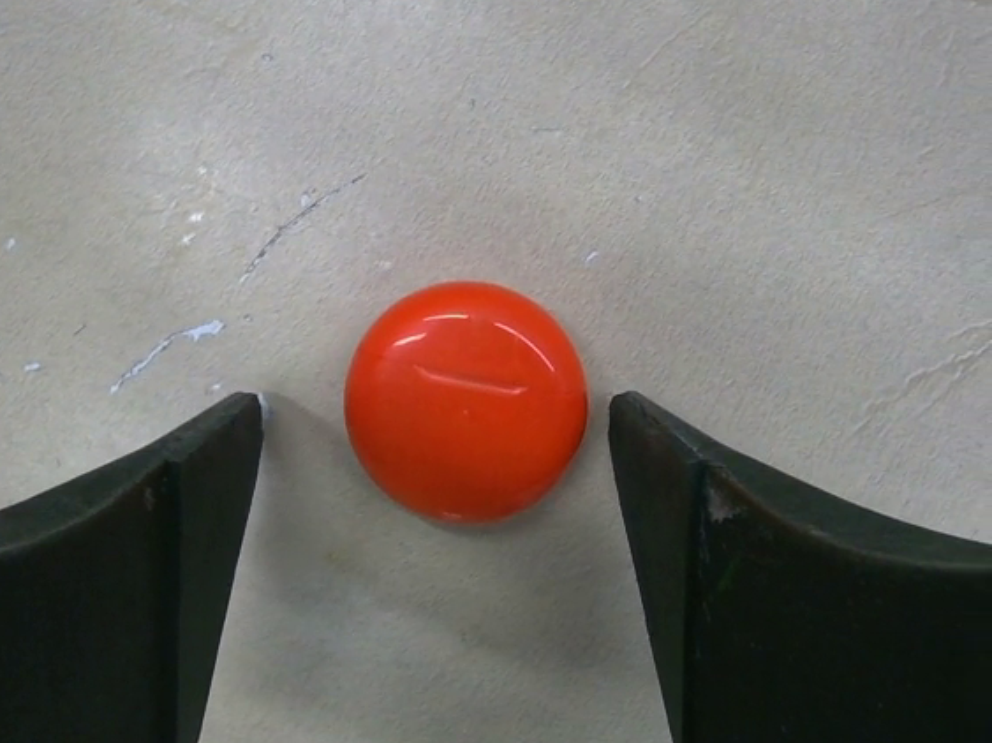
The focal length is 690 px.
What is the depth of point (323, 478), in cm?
15.7
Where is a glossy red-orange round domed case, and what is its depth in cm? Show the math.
Position in the image: (466, 402)
Edge pixels: (344, 403), (587, 403)
Span in the image = 587 − 344 = 243 px
Physical span ≈ 5.0 cm
Depth = focal length × physical span ÷ span in the image = 690 × 5.0 ÷ 243 = 14.2 cm
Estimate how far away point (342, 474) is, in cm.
15.6
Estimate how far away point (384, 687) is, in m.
0.159
